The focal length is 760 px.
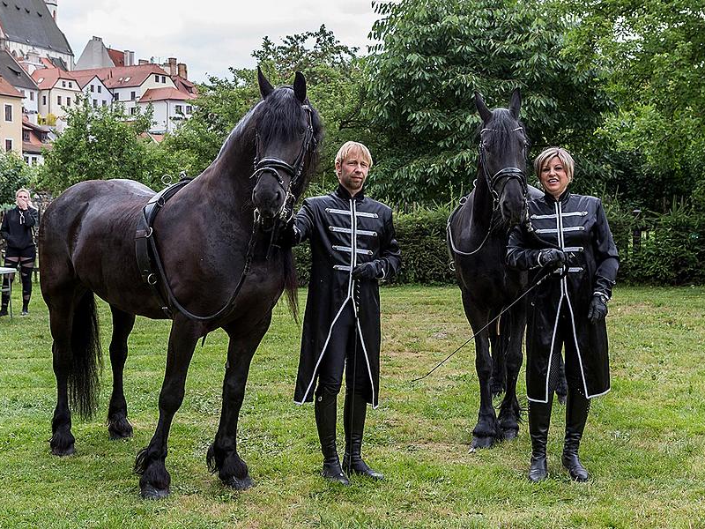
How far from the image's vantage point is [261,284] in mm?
4345

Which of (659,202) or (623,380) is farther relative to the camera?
(659,202)

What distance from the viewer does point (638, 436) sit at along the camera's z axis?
578cm

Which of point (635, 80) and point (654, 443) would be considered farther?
point (635, 80)

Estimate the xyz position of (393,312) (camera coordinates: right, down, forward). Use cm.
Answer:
(70, 82, 1305)

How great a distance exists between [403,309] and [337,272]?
29.0ft

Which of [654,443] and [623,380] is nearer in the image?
[654,443]

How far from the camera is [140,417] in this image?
20.8 feet

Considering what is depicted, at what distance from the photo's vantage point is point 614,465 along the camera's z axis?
5102 millimetres

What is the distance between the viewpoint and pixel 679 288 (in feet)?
50.7

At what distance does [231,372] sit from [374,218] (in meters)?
1.30

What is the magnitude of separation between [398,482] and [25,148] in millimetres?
73424

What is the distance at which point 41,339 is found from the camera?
10299 mm

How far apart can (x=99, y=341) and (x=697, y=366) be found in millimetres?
6270

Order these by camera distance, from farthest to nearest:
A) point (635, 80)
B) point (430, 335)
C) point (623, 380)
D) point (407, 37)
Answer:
point (407, 37)
point (635, 80)
point (430, 335)
point (623, 380)

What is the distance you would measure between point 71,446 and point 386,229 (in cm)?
276

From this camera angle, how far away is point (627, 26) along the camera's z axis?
49.9 ft

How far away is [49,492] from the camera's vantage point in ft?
15.1

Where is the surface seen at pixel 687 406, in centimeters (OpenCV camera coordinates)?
(288, 122, 658)

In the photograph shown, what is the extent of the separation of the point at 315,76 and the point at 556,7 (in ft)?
56.9

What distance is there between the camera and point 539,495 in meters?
4.56

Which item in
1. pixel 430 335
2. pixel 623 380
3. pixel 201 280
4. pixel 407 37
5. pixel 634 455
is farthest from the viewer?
pixel 407 37

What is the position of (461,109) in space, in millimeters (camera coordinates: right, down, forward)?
(2613, -3716, 18297)
